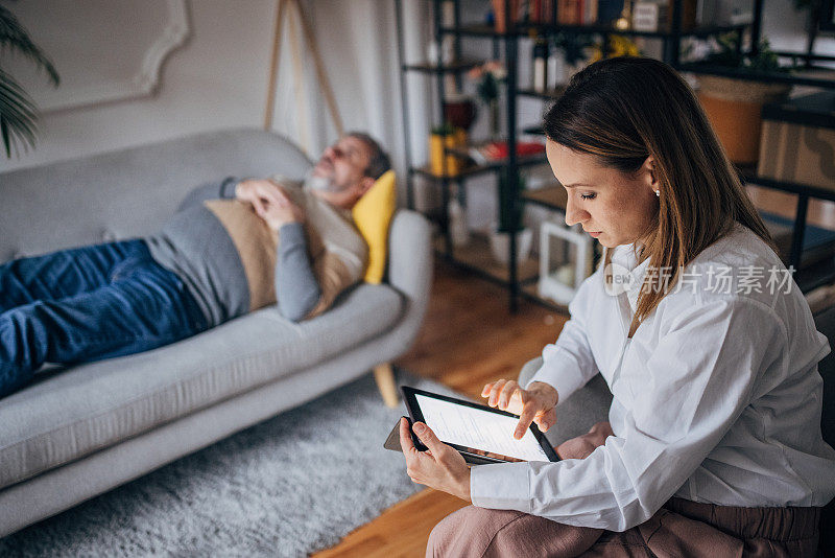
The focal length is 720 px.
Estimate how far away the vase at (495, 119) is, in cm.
308.5
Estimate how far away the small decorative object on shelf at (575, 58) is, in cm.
269.6
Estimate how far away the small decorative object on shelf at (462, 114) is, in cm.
314.8
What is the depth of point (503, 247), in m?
3.199
